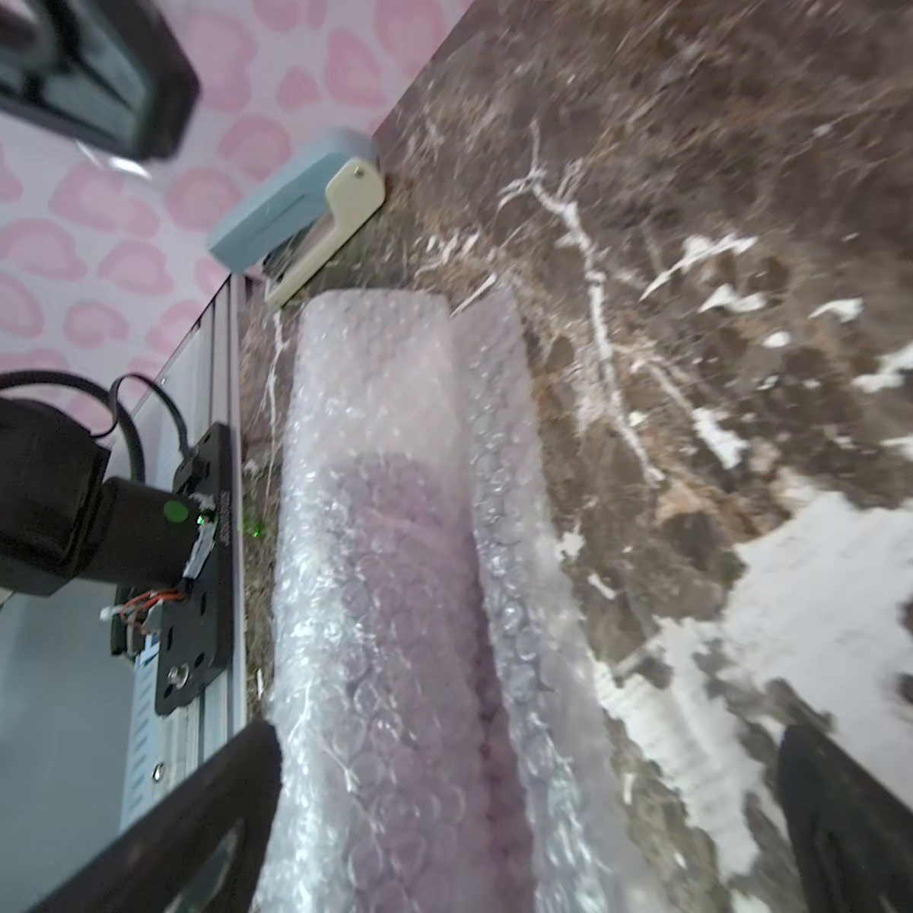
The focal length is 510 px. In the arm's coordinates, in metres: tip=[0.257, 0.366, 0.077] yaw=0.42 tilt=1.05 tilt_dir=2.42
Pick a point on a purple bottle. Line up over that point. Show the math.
Purple bottle: at (415, 592)
Spot straight below the gripper: (673, 741)
Gap right in the picture ≈ -0.067 m
Gap up in the picture ≈ 0.040 m
Picture right, in the arm's axes = (cos(yaw), sin(yaw)) = (cos(0.42), sin(0.42)) = (0.913, 0.408)
Picture up, in the arm's axes = (-sin(yaw), cos(yaw)) = (-0.408, 0.913)
Move = gap right × picture right + gap up × picture up = -0.067 × (0.913, 0.408) + 0.040 × (-0.408, 0.913) = (-0.077, 0.009) m
Goal = tip + move = (0.257, 0.366) + (-0.077, 0.009) = (0.180, 0.375) m
Distance to move = √((-0.077)² + 0.009²) = 0.078 m
Lined up already (within 0.02 m)? 0.078 ≥ 0.02, so no
